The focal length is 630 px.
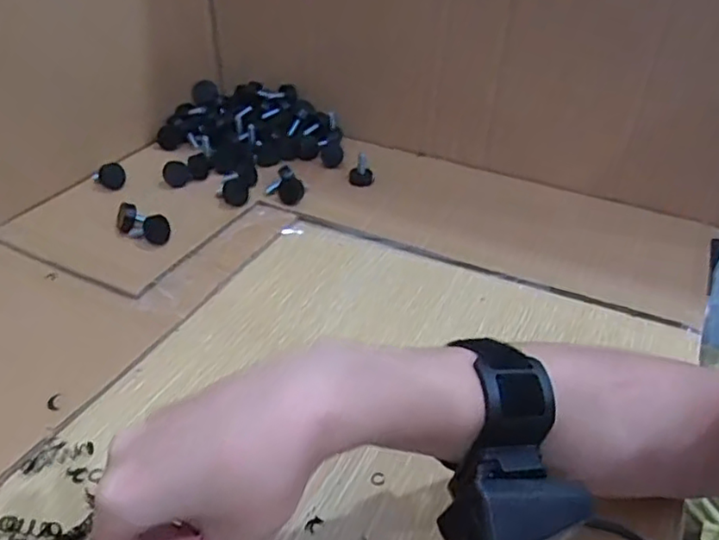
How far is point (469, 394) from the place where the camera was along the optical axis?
27.3 cm

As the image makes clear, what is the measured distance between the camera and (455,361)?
0.289 meters

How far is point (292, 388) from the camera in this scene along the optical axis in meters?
0.253

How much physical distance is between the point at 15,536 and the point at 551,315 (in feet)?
1.329

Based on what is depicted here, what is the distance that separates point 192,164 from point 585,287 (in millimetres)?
407

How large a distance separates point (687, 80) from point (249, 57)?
50.9 centimetres

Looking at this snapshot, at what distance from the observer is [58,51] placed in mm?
621

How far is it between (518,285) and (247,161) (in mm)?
321

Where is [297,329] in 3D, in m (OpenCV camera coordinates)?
(-0.049, 0.047, 0.497)

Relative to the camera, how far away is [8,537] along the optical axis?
34.4cm

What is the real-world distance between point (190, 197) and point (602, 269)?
401mm

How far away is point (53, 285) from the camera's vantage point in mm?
524

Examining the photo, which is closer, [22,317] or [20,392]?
[20,392]

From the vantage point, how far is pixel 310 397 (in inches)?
9.76

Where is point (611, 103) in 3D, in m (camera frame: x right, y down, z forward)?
(0.269, -0.178, 0.668)

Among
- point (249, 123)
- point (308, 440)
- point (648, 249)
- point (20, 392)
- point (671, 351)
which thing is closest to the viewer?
point (308, 440)

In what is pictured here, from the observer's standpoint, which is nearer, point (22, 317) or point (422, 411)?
point (422, 411)

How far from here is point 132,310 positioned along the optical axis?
500 mm

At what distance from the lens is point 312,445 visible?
245mm

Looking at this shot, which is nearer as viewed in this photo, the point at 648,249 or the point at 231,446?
the point at 231,446

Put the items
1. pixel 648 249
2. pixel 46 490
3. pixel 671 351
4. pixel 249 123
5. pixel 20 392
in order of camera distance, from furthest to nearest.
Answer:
pixel 249 123
pixel 648 249
pixel 671 351
pixel 20 392
pixel 46 490

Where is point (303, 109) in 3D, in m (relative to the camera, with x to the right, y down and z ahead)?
(-0.062, -0.179, 0.701)

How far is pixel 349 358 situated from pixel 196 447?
2.83 inches
